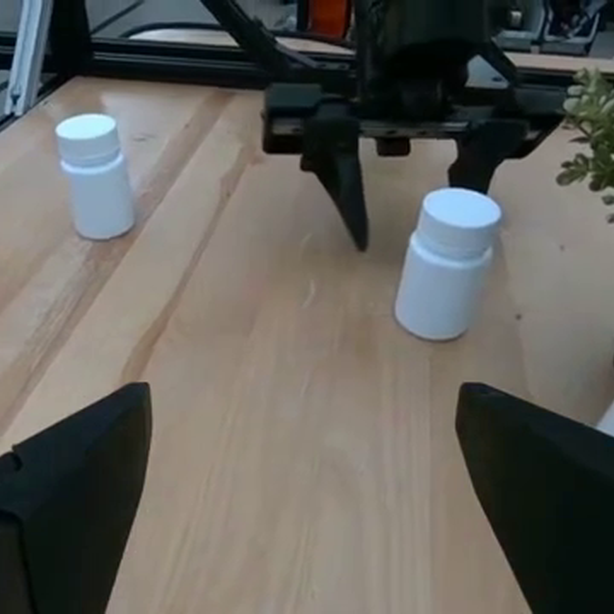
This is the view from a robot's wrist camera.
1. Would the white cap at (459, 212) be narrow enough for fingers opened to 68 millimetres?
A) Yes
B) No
A) Yes
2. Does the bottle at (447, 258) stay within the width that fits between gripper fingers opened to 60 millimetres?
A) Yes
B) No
A) Yes
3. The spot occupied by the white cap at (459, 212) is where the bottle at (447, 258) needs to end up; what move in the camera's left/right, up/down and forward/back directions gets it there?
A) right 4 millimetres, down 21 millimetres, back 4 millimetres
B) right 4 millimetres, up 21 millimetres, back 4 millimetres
B) right 4 millimetres, up 21 millimetres, back 4 millimetres
